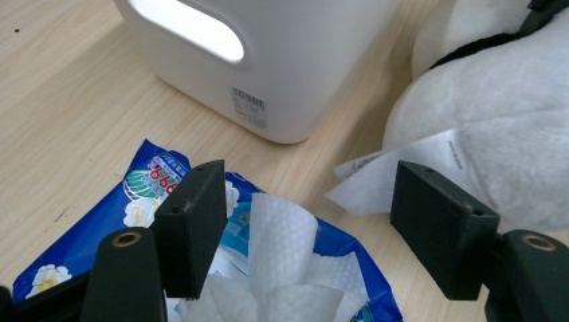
Estimate the real-world distance between the point at [423, 150] and the point at [14, 200]. In centimetres, please. 27.5 centimetres
Say the depth of the point at [549, 144]. In centimetres, please. 11.0 centimetres
Camera distance of the point at [544, 63]? In centimetres, please. 11.5 centimetres
